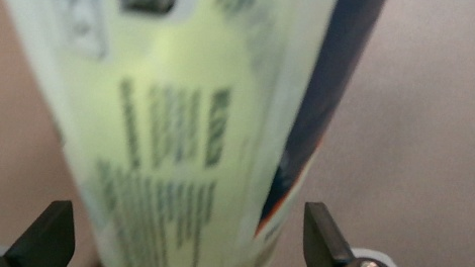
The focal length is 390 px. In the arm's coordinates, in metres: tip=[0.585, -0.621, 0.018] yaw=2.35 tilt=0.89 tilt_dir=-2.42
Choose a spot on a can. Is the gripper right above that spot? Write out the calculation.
Can: at (190, 63)
Where the gripper would land: (188, 245)
Error right in the picture ≈ 0.000 m
Error up in the picture ≈ -0.034 m (measured in the arm's xy plane; from this camera angle, the point appears above the landing spot)
Picture right, in the arm's axes = (cos(yaw), sin(yaw)) = (cos(2.35), sin(2.35)) = (-0.703, 0.711)
Picture up, in the arm's axes = (-sin(yaw), cos(yaw)) = (-0.711, -0.703)
Move = error right × picture right + error up × picture up = 0.000 × (-0.703, 0.711) + (-0.034) × (-0.711, -0.703) = (0.024, 0.024) m
Goal = tip + move = (0.585, -0.621) + (0.024, 0.024) = (0.609, -0.597) m
Length of the move = √(0.024² + 0.024²) = 0.034 m
Lined up (within 0.02 m)? 0.034 ≥ 0.02, so no
